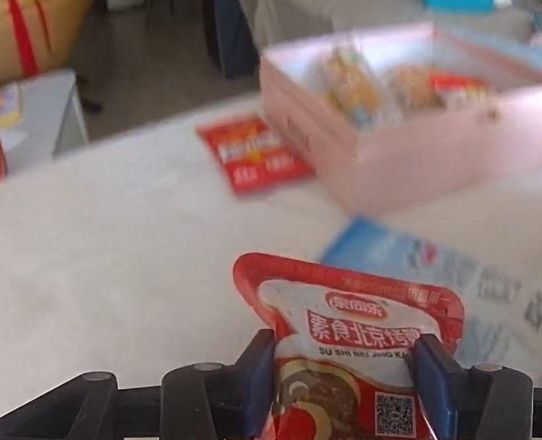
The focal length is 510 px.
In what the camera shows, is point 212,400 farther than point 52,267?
No

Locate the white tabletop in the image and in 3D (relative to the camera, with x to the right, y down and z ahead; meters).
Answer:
(84,250), at (-0.135, 0.021, 0.349)

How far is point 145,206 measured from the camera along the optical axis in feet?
1.262

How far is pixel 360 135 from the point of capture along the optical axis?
299 millimetres

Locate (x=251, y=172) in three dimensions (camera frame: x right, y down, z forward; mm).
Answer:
(-15, -37, 390)

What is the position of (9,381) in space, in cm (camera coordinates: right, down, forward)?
(-15.4, 9.1, 25.6)

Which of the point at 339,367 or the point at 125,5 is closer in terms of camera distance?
the point at 339,367

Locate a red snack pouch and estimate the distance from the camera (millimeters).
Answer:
(350,365), 126 millimeters

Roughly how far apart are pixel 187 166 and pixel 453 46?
0.938 feet

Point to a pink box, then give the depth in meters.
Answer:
(410,134), 0.310 meters

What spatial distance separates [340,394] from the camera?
0.121 metres

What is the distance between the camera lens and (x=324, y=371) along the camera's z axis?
0.125m

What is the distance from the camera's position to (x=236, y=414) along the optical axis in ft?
0.312

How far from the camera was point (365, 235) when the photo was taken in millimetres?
305

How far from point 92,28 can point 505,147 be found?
12.166 feet

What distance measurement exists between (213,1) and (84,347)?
1.941 m

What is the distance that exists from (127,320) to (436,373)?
216 mm

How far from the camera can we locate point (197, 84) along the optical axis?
2134mm

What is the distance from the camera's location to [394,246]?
289 mm
